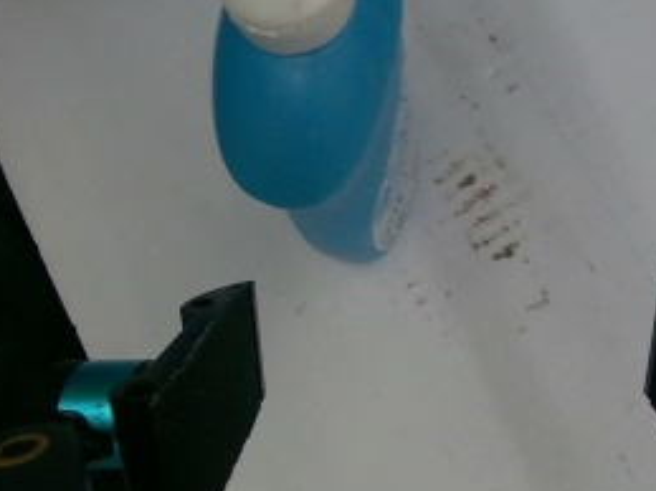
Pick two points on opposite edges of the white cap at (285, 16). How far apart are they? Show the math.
Actual size ≈ 2.8 cm
Opposite edges: (231, 16), (348, 16)
Apparent size = 348 − 231 = 117 px
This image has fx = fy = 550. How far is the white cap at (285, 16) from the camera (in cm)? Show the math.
Distance from the camera = focal length × actual size ÷ apparent size = 550 × 2.8 ÷ 117 = 13.2 cm
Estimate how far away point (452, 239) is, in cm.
31.0
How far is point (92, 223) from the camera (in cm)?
32.3
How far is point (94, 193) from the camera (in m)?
0.325
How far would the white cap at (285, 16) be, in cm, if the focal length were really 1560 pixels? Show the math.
Distance from the camera = focal length × actual size ÷ apparent size = 1560 × 2.8 ÷ 117 = 37.3 cm
